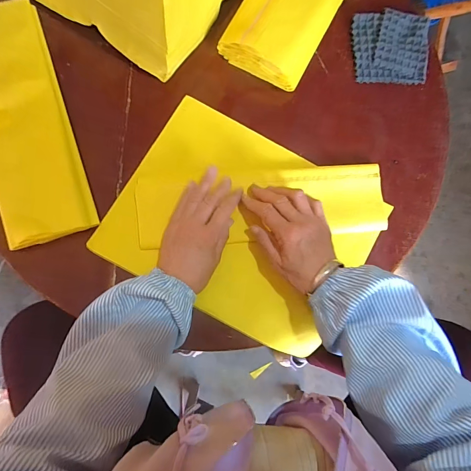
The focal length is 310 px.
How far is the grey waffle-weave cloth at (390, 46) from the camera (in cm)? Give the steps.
Endpoints: (351, 45), (428, 45)
Physical size ~ 12.6 cm
Size in pixels = 428 - 351 = 77 px
Depth = focal length * physical size / size in pixels = 310 * 12.6 / 77 = 50.7 cm
